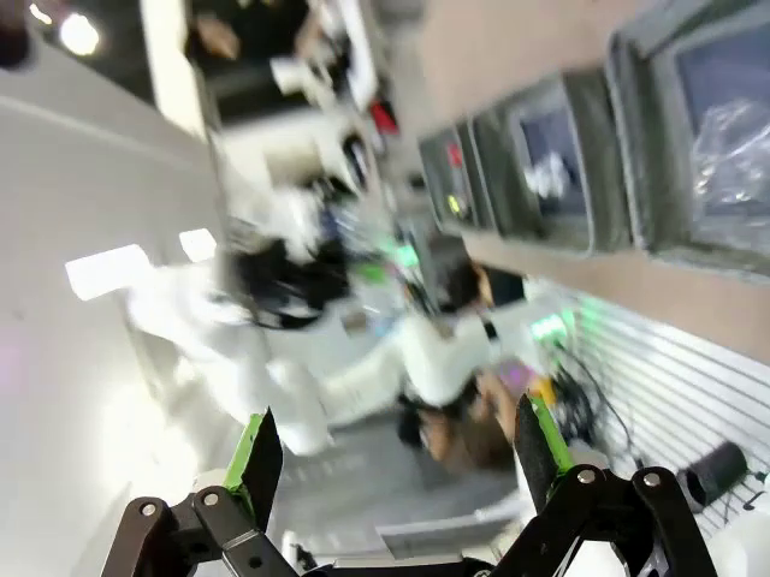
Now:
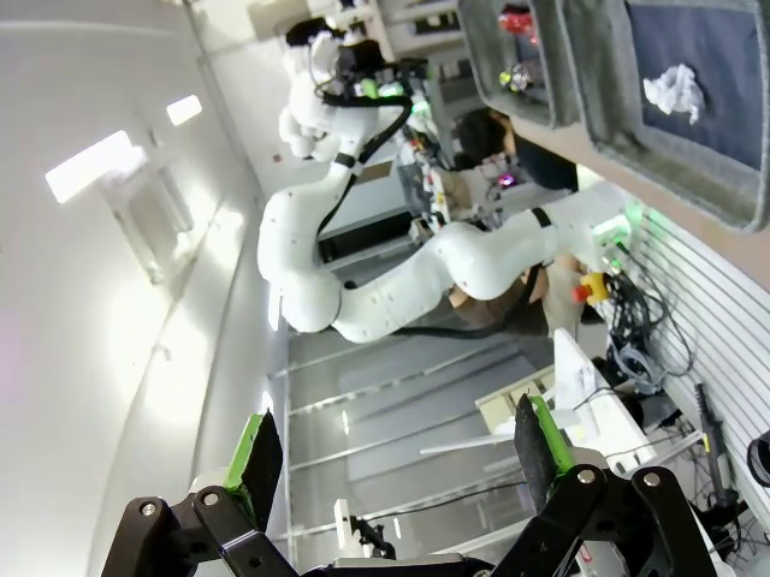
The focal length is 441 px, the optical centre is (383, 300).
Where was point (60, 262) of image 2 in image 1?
[68, 348]
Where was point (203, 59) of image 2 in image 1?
[221, 200]
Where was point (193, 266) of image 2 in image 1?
[191, 390]
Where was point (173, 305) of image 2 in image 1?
[166, 420]
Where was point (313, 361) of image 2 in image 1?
[297, 501]
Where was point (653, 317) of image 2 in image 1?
[593, 407]
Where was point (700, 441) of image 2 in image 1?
hidden
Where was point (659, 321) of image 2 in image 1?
[599, 409]
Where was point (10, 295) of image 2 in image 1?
[18, 359]
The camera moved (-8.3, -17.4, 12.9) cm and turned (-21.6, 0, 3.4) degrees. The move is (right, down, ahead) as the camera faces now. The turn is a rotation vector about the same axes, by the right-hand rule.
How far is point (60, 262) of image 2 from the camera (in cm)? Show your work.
Same point in image 1: (68, 348)
Lens distortion: too large to triangulate
Depth ≈ 169.7 cm
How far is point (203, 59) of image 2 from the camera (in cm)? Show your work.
Same point in image 1: (221, 200)
Lens distortion: too large to triangulate
Depth ≈ 461.4 cm
